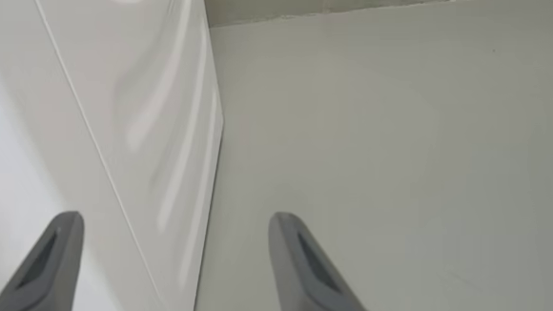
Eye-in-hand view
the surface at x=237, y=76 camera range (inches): 31.2
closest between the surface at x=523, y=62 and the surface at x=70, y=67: surface at x=70, y=67
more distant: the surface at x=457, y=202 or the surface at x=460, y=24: surface at x=460, y=24
